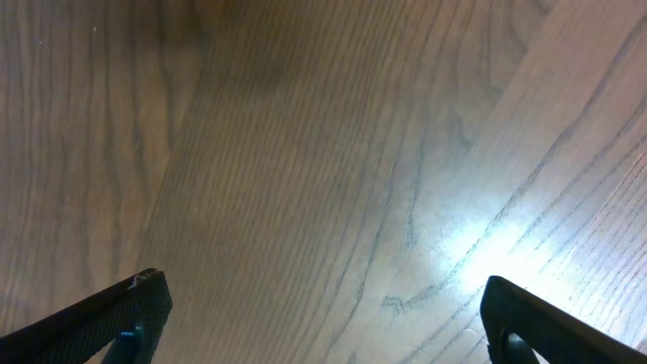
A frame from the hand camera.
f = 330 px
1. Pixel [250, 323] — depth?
about 10.0 in
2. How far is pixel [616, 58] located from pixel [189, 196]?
about 11.1 in
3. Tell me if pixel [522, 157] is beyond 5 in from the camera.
yes
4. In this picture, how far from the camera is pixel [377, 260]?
about 9.3 in
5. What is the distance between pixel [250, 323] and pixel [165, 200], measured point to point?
about 4.5 in
